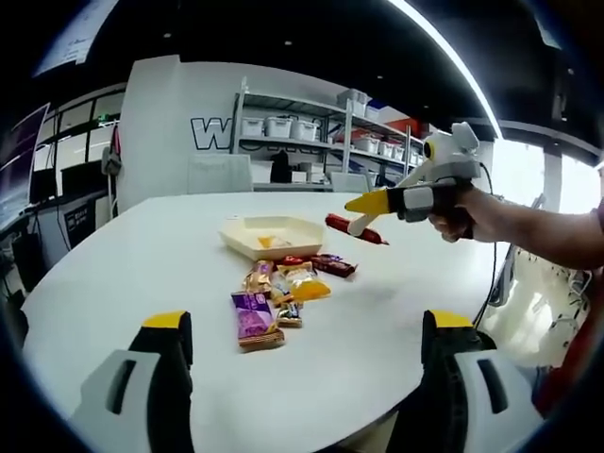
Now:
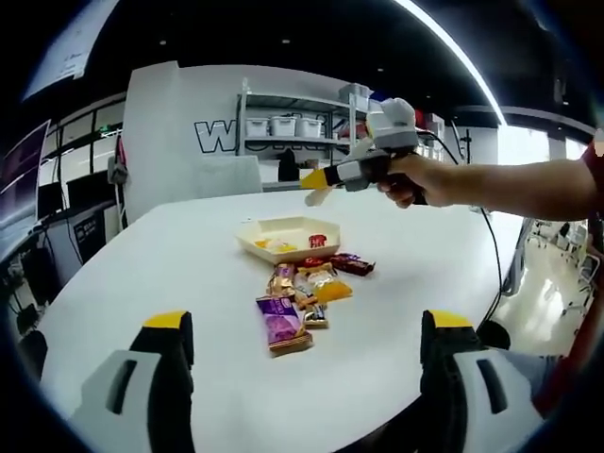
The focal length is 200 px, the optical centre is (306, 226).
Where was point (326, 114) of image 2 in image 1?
[322, 118]
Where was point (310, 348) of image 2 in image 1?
[281, 346]
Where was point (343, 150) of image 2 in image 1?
[337, 155]
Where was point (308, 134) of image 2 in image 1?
[303, 137]
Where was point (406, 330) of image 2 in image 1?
[385, 335]
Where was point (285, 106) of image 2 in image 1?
[282, 107]
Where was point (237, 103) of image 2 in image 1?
[234, 101]
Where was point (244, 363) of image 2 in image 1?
[213, 357]
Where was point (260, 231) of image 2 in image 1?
[245, 228]
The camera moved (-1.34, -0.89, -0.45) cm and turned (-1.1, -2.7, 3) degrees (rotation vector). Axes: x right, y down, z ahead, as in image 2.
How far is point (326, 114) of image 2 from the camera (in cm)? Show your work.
In image 1: (322, 118)
Lens distortion: too large to triangulate
Estimated depth ≈ 291.9 cm
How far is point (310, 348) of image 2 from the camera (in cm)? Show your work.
In image 1: (281, 346)
Lens distortion: too large to triangulate
Estimated depth ≈ 16.9 cm
